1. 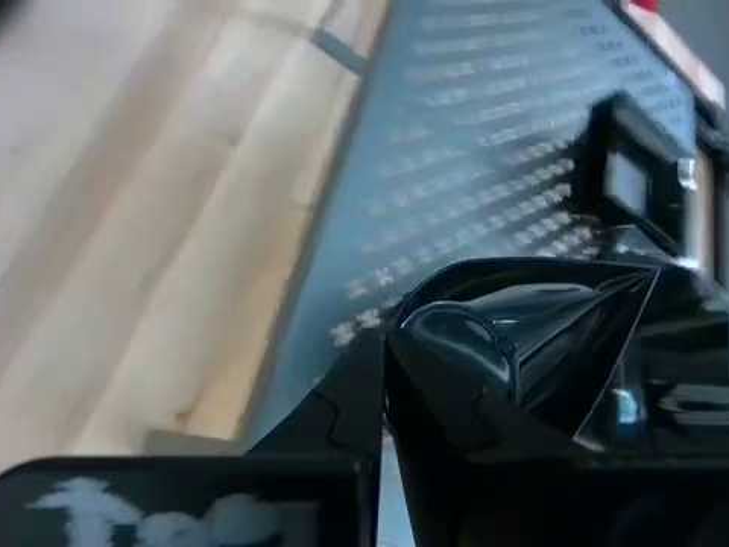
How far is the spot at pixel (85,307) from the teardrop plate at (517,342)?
9 inches
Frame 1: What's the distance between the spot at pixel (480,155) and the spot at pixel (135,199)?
8 inches
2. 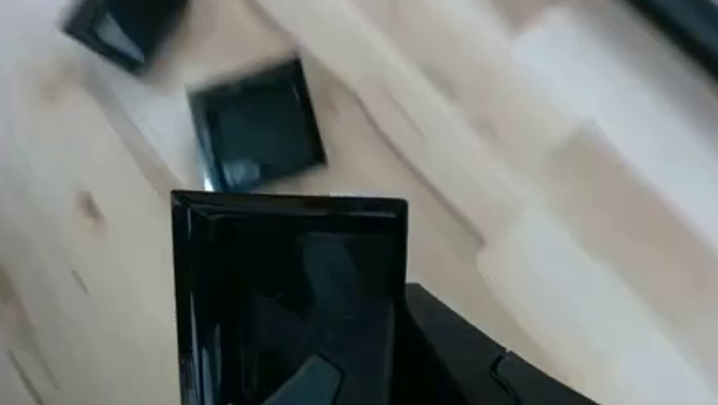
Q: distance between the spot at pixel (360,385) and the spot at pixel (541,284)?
8 inches
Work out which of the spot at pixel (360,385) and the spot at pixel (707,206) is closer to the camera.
the spot at pixel (360,385)
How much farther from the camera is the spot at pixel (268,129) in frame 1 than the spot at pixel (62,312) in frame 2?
2 inches
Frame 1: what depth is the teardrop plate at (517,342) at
5 inches
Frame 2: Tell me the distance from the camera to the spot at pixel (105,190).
12 inches
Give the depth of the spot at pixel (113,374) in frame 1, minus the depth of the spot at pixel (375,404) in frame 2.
7 inches
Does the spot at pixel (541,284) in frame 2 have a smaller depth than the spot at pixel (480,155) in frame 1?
nope
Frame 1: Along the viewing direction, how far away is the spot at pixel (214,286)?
11 inches
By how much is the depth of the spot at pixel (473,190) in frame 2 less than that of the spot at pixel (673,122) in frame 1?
2 inches
